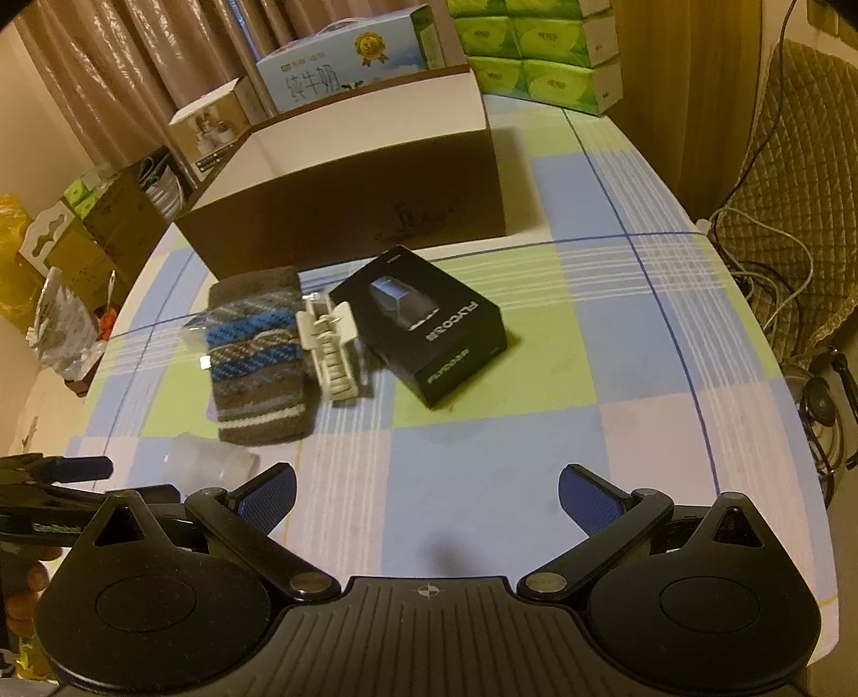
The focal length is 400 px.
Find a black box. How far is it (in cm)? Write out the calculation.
Pixel: (433, 330)
Endpoints: (376, 352), (464, 284)
Size in pixels = √((464 - 376)² + (352 - 284)²) = 111 px
True size ≈ 8.3 cm
Depth = focal length · true size / size in pixels = 400 · 8.3 / 111 = 29.9 cm
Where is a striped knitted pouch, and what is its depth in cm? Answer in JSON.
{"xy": [251, 330], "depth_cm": 31.2}
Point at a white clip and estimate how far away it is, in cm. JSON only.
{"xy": [326, 327], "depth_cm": 30.5}
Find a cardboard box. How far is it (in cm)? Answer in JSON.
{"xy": [394, 44], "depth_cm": 43.5}
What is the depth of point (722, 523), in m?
0.065
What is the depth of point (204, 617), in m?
0.043
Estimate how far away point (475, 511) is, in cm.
24.3
